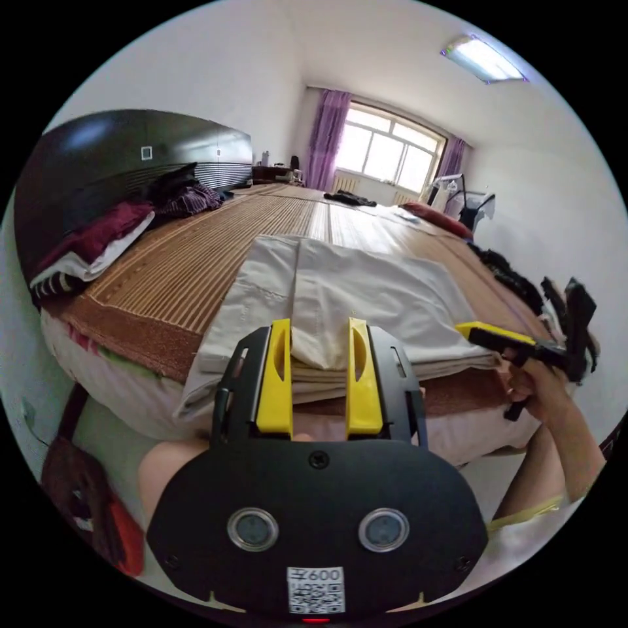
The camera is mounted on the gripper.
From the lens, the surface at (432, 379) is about 23.5 cm away.
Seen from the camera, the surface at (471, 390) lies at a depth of 22.8 cm.
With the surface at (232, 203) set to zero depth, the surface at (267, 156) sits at 118.0 cm.
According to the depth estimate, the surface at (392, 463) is 4.4 cm from the camera.
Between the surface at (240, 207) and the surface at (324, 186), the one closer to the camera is the surface at (240, 207).
